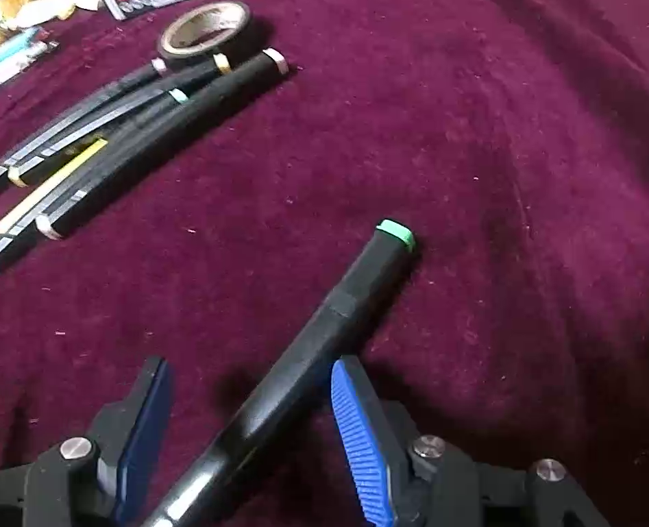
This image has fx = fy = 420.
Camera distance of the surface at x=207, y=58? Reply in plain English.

19.9 cm from the camera.

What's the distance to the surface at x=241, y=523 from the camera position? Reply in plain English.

11.4 cm, roughly.

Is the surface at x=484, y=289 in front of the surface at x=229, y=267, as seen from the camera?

Yep.

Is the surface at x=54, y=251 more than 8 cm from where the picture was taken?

Yep.

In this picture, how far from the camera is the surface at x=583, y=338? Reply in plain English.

I'd estimate 12.1 cm.

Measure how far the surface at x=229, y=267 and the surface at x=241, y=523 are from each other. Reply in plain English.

Roughly 9.3 cm in a straight line.

